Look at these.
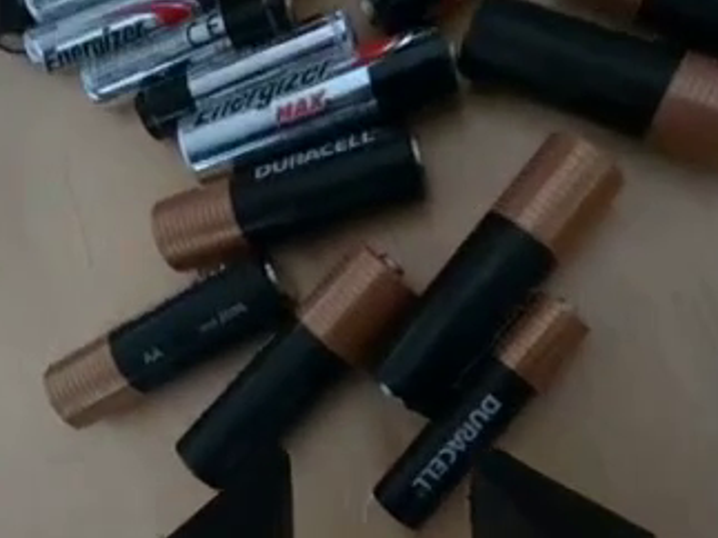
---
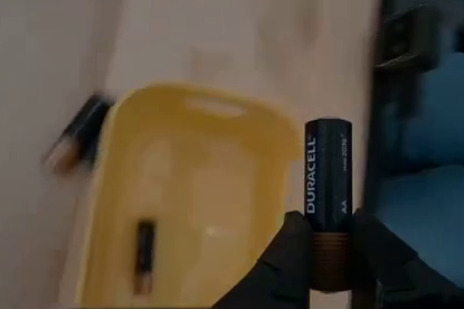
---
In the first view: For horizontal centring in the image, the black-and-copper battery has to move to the right.
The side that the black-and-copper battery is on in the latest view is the right.
